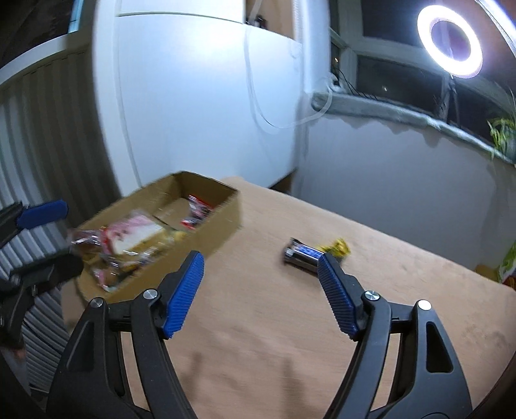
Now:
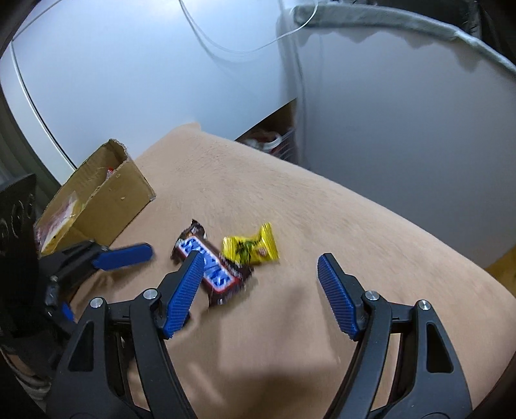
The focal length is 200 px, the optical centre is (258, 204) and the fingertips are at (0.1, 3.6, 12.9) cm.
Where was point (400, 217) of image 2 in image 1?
[397, 240]
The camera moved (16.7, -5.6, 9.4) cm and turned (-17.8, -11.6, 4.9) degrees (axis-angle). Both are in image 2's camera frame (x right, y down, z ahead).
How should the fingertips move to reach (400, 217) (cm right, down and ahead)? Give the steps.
In image 1: (397, 240)
Lens distortion: too large to triangulate
Depth ≈ 14.0 cm
Right of the camera ≈ 12.2 cm
Down from the camera ≈ 1.1 cm
From the fingertips = (right, down, depth) − fingertips = (12.2, 1.1, 14.0) − (0.1, 3.6, 12.9) = (12.1, -2.5, 1.1) cm
Between the fingers? no
